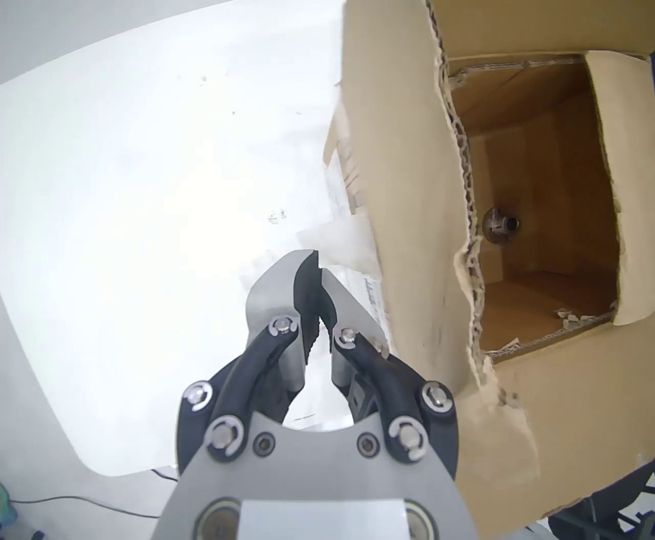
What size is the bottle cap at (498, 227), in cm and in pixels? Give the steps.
Real size ≈ 4.8 cm
Endpoints: (482, 218), (514, 236)
Size in pixels = √((514 − 482)² + (236 − 218)²) = 37 px
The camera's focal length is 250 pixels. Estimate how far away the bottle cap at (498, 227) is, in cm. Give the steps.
Distance from the camera = focal length × real size ÷ size in pixels = 250 × 4.8 ÷ 37 = 32.4 cm
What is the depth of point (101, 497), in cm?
95.9
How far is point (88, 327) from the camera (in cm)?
32.0
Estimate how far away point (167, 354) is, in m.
0.34
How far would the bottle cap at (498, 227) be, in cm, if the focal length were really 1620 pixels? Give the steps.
Distance from the camera = focal length × real size ÷ size in pixels = 1620 × 4.8 ÷ 37 = 210.2 cm
